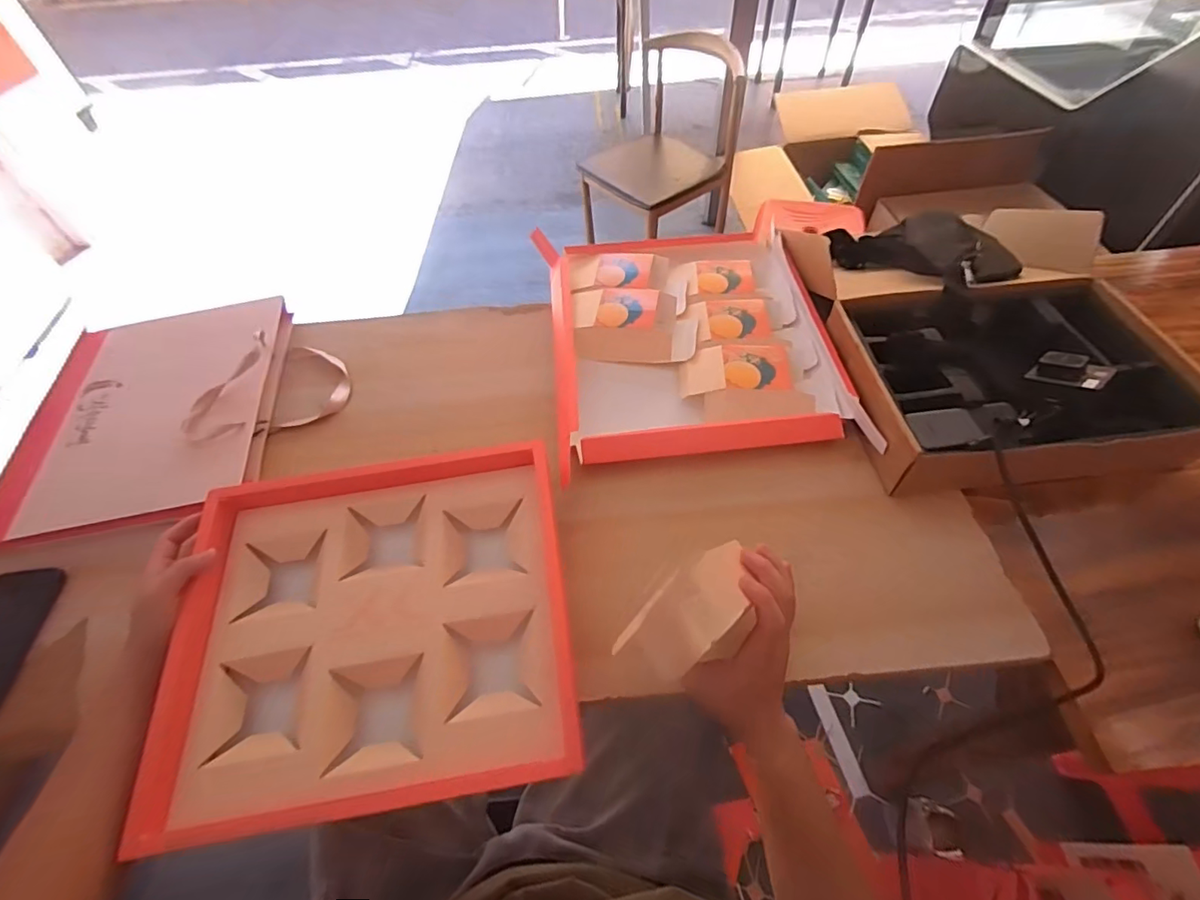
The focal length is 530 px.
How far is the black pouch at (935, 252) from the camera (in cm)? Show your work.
Opposite edges: (824, 233), (1016, 256)
Actual span ≈ 30.8 cm
Span in the image = sqrt((1016 - 824)^2 + (256 - 233)^2) = 193 px
Distance = focal length * actual span / span in the image = 530 * 30.8 / 193 = 84.6 cm
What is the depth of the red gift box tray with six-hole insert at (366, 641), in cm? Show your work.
Opposite edges: (137, 775), (579, 706)
Actual span ≈ 43.1 cm
Span in the image = sqrt((579 - 137)^2 + (775 - 706)^2) = 447 px
Distance = focal length * actual span / span in the image = 530 * 43.1 / 447 = 51.1 cm
